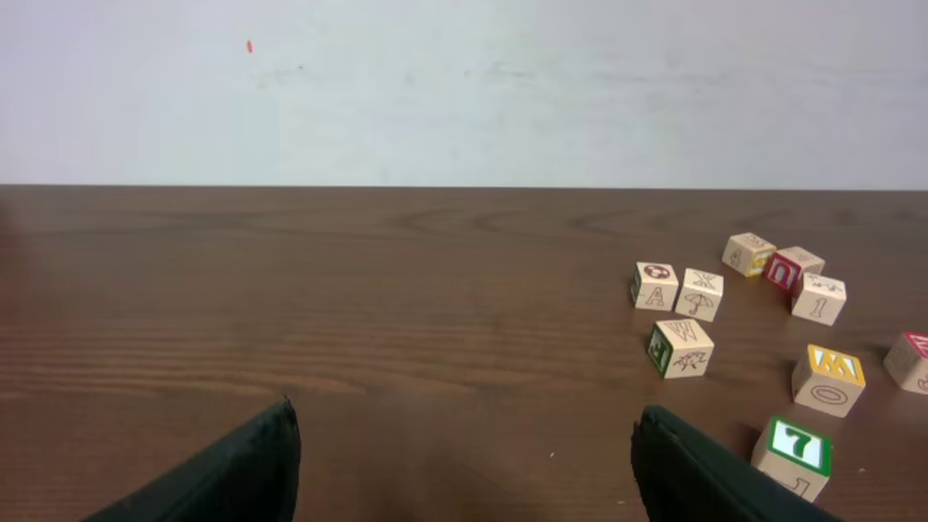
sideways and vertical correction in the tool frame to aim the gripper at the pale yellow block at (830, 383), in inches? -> right by 9.3 in and down by 5.2 in
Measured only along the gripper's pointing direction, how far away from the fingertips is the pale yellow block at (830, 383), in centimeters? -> 16.6 cm
